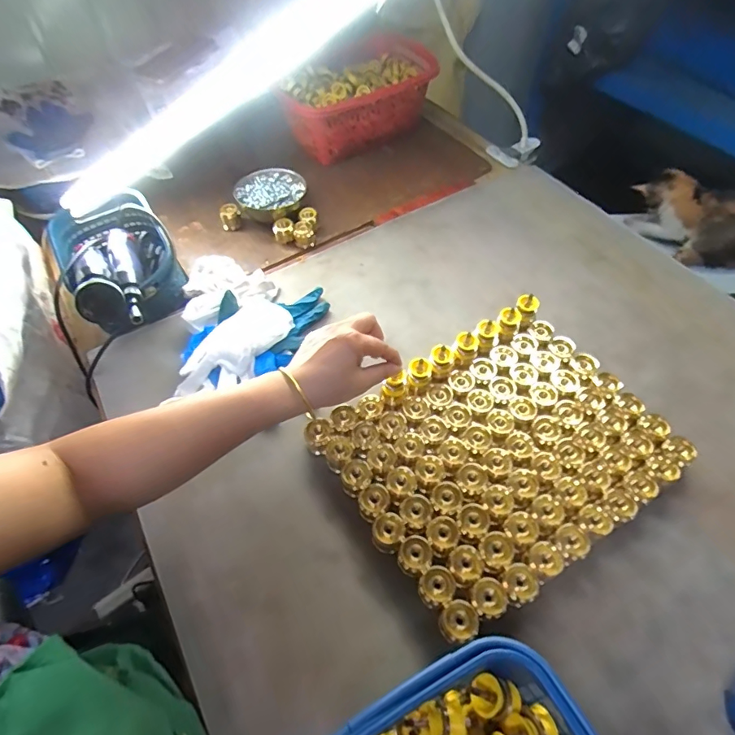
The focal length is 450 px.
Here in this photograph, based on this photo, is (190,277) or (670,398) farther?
(190,277)

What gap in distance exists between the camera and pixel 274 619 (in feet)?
1.310

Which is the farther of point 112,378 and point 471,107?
point 471,107

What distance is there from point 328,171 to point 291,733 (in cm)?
74.4

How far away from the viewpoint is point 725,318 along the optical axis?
56.5 centimetres

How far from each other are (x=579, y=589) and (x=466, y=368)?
24.0 centimetres

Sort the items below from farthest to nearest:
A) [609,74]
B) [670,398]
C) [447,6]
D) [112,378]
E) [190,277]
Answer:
[609,74], [447,6], [190,277], [112,378], [670,398]

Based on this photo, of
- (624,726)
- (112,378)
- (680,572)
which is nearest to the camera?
(624,726)

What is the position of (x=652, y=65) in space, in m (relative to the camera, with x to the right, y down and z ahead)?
(0.660, -0.699, 1.049)

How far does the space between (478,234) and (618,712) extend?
567 millimetres

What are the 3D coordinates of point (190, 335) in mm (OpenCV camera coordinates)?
(-224, -41, 574)

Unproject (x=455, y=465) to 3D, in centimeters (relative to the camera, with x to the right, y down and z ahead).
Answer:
(9.0, 10.0, 46.2)

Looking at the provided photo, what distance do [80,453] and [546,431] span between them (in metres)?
0.435

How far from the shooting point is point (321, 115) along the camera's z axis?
2.381 feet

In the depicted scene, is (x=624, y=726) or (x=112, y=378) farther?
(x=112, y=378)

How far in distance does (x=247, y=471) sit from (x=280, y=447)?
4.0 cm

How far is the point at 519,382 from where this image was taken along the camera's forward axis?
514 mm

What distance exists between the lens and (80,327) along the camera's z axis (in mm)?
695

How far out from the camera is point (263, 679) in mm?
380

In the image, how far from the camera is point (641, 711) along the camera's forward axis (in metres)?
0.363

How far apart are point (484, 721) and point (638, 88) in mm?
1338

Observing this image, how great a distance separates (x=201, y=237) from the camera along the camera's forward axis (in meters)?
0.717

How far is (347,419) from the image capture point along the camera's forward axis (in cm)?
49.1
